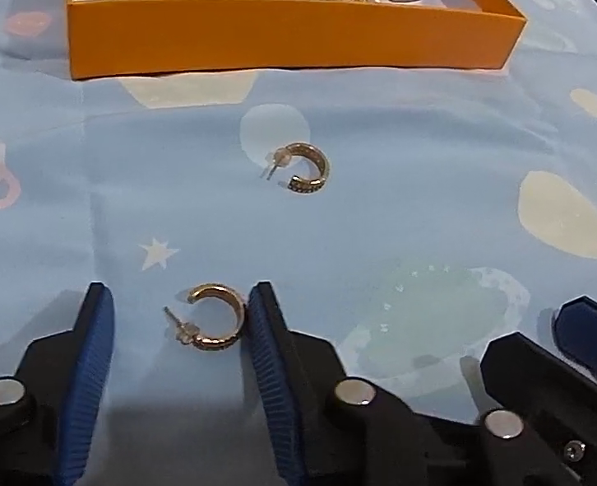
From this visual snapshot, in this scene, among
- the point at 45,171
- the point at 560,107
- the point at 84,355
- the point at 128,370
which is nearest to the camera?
the point at 84,355

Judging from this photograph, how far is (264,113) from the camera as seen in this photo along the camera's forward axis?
0.567ft

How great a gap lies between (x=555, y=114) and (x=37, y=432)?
254 mm

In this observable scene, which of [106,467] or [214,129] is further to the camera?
[214,129]

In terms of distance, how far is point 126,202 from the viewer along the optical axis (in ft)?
0.460

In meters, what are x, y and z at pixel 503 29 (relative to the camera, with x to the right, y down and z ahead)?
(0.103, -0.094, 0.212)

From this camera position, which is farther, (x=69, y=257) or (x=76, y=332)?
(x=69, y=257)

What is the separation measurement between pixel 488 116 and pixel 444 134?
0.106 feet

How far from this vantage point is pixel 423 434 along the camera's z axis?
7.8 cm

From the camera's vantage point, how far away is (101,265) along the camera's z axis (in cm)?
12.8

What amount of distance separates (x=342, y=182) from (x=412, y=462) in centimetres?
10.9

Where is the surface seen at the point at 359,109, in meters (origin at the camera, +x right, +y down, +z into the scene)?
(0.024, -0.049, 0.187)

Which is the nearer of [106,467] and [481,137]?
[106,467]

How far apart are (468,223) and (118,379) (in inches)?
4.86

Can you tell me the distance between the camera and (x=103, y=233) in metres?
0.133

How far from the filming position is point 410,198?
171mm

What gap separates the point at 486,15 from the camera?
0.202 meters

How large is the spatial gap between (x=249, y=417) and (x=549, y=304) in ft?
0.363

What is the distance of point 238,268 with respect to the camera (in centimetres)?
14.0

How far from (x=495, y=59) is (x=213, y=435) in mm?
212

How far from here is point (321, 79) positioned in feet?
0.624

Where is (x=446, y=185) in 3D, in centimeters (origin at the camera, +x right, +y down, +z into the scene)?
(5.5, -1.9, 17.9)

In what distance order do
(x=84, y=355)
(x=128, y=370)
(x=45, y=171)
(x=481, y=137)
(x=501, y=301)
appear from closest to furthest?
1. (x=84, y=355)
2. (x=128, y=370)
3. (x=45, y=171)
4. (x=501, y=301)
5. (x=481, y=137)
